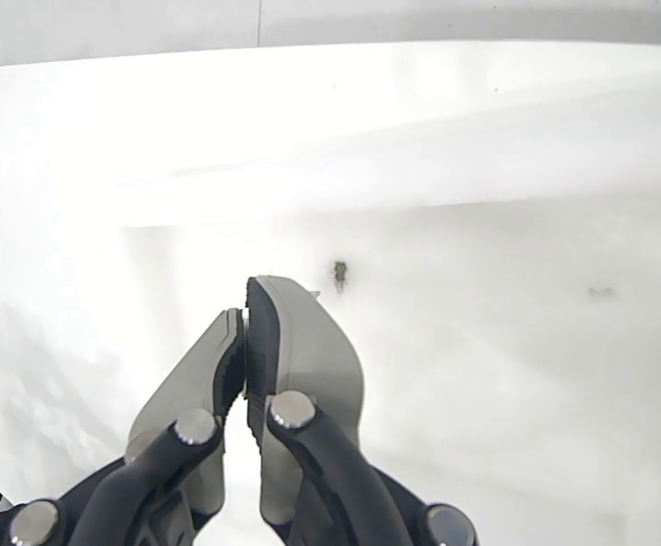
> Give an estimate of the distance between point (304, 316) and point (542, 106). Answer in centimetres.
10.5 cm
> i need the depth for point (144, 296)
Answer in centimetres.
27.0 cm
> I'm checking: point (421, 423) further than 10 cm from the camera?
Yes
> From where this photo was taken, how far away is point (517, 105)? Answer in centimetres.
15.0 cm
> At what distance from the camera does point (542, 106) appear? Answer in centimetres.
14.7 cm
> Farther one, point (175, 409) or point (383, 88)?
Point (383, 88)
